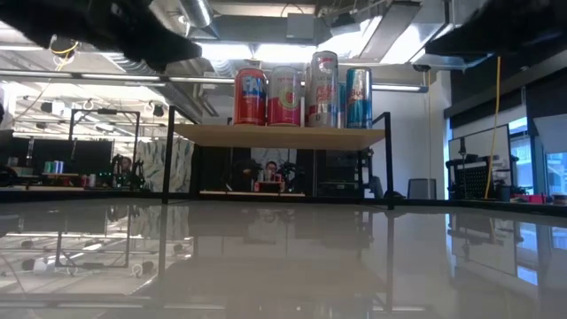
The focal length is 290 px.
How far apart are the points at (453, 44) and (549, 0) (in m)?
0.094
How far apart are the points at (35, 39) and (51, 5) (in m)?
0.051
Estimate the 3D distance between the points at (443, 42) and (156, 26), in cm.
35.3
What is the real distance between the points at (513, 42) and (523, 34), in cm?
4.5
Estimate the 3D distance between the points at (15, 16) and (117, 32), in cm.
15.4
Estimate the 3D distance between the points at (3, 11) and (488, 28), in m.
0.580
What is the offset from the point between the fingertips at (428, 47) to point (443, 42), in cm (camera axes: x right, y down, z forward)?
1.1, 0.0, -1.4
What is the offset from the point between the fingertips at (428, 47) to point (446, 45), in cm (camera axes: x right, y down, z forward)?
1.5, 0.4, -1.5
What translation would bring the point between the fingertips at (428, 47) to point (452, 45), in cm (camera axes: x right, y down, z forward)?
2.0, 0.4, -1.7
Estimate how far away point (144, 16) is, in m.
0.350
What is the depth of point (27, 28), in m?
0.358
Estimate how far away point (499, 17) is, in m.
0.309
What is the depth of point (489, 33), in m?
0.328
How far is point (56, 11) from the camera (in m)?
0.352
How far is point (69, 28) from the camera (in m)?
0.362
